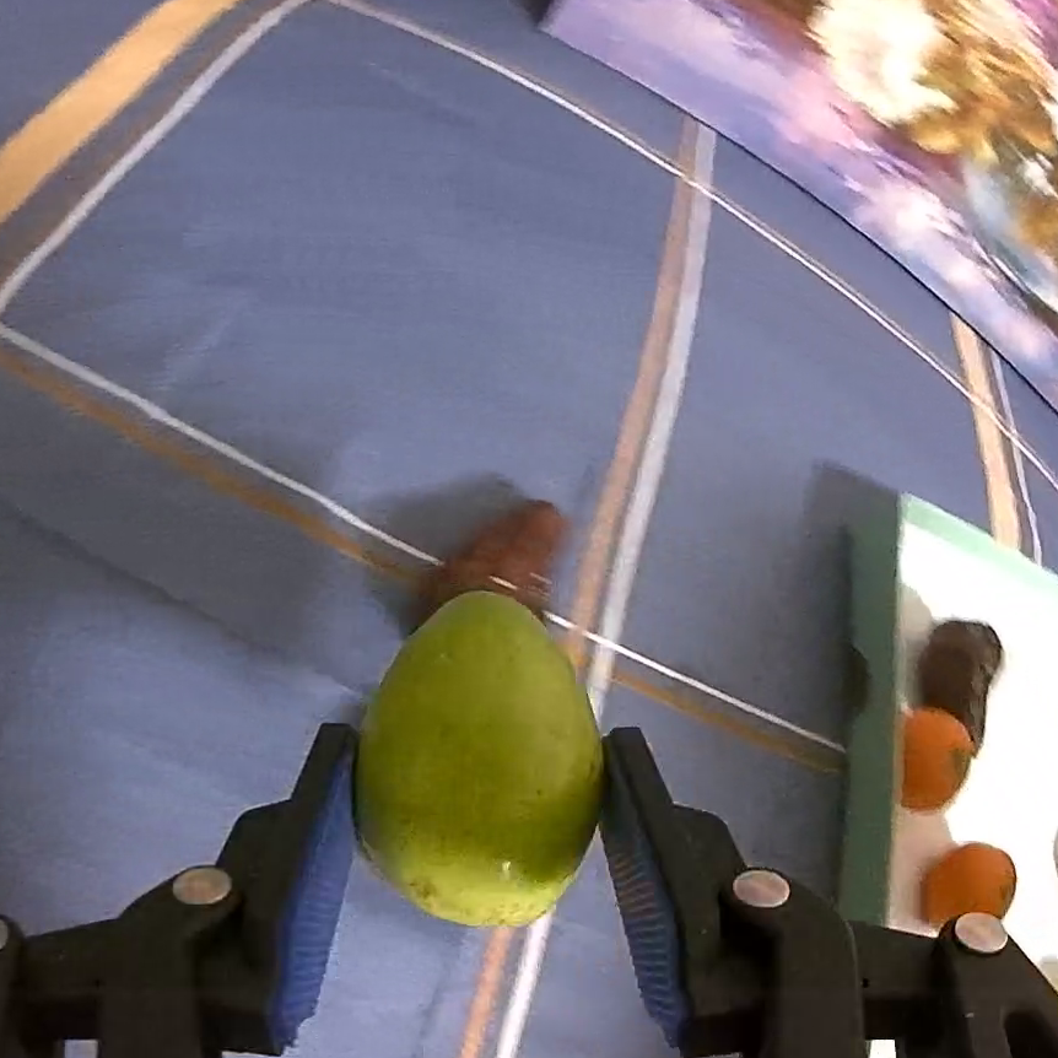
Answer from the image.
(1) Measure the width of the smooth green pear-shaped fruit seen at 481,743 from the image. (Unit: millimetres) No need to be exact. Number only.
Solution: 37
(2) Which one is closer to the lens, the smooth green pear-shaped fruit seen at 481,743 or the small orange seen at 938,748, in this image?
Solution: smooth green pear-shaped fruit
